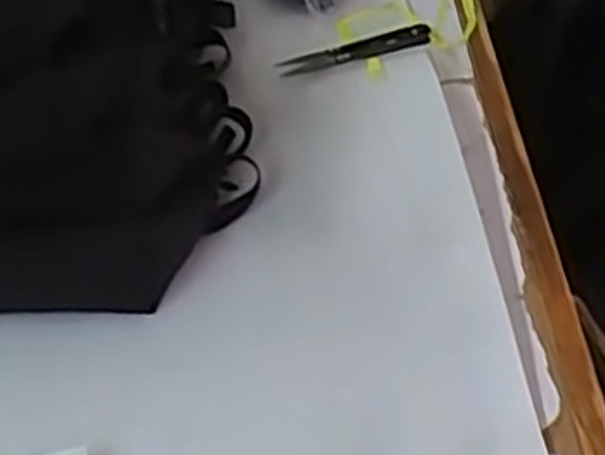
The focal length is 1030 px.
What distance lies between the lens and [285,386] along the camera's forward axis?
0.511 meters

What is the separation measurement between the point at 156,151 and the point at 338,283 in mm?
120

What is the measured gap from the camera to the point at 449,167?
60.4cm

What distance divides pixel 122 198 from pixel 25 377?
3.86 inches

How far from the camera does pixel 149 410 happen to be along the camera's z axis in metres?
0.503

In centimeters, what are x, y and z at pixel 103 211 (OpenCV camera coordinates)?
(-9.9, -0.9, 52.7)

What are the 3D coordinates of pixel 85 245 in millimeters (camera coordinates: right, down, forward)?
(-107, 9, 531)

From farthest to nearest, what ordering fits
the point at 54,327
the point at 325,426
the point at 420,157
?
the point at 420,157
the point at 54,327
the point at 325,426

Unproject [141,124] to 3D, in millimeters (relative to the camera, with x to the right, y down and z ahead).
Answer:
(-85, -55, 556)

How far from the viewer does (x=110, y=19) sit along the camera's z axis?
1.687ft

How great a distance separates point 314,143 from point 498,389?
186 millimetres

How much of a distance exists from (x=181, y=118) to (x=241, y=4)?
0.514 feet

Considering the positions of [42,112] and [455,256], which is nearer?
[42,112]

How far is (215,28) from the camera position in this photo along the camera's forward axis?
0.693 meters

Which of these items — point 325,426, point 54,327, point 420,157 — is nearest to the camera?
point 325,426

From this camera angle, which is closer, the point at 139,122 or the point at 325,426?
the point at 325,426

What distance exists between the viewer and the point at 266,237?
565 millimetres

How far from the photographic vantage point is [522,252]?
1.846ft

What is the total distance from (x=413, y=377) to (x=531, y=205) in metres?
0.139

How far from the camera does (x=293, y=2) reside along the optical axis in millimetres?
709

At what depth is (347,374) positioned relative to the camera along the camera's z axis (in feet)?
1.684

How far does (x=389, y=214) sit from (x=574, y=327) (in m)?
0.122

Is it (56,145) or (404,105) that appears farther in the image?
(404,105)
